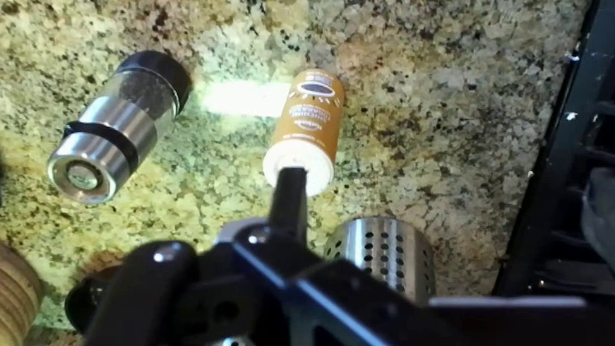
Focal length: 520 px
[INFO] pixel (473, 229) depth from viewpoint (cm): 53.2
[INFO] depth reading for pixel (423, 335) (cm): 7.8
[INFO] depth to pixel (22, 176) (cm): 56.5
